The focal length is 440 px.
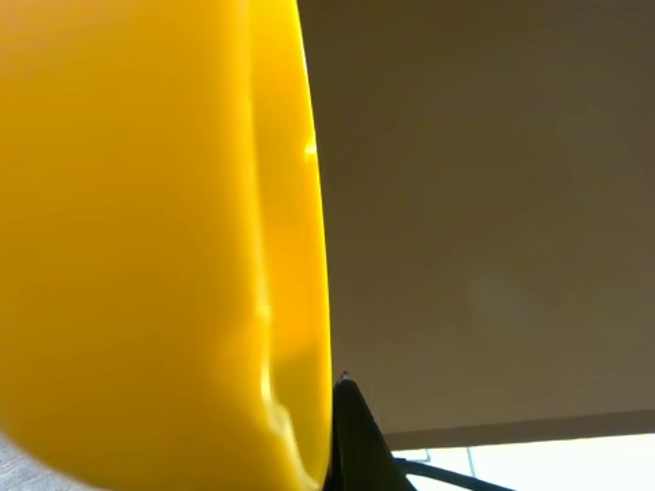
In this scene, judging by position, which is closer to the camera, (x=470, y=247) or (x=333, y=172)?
(x=470, y=247)

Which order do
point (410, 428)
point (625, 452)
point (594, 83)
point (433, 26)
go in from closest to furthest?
point (594, 83) < point (433, 26) < point (410, 428) < point (625, 452)

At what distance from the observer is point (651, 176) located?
583 millimetres

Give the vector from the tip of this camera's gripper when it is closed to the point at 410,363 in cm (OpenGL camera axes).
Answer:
(12.9, -15.2, -60.0)

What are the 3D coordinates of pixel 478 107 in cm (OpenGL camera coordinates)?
(22.1, 20.3, -64.3)

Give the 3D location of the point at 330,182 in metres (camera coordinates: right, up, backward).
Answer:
(0.006, 0.101, -0.707)

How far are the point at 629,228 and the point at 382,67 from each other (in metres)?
0.421

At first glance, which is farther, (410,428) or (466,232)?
(410,428)

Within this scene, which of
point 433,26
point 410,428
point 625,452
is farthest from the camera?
point 625,452

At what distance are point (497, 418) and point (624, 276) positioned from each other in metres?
0.273

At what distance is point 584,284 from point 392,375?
0.314 meters

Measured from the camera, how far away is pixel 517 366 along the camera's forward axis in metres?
0.646

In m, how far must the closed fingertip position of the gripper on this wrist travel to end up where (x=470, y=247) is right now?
0.601

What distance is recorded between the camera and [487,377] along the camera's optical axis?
2.166 feet

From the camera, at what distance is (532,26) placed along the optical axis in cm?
61.9

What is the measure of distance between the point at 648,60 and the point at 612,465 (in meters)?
1.946

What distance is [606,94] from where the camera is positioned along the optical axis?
0.595m

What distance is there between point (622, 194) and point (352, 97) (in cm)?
41.0

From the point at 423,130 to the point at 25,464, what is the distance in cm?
60.4

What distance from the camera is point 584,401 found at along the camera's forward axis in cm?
62.0

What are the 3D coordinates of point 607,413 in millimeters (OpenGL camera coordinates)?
(395, -237, -609)

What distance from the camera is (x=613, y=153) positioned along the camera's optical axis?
59.6cm

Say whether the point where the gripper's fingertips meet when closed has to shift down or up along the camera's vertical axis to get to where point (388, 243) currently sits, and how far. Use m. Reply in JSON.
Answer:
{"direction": "up", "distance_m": 0.037}

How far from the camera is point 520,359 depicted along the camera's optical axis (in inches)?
25.40

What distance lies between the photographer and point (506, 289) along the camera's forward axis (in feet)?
2.117
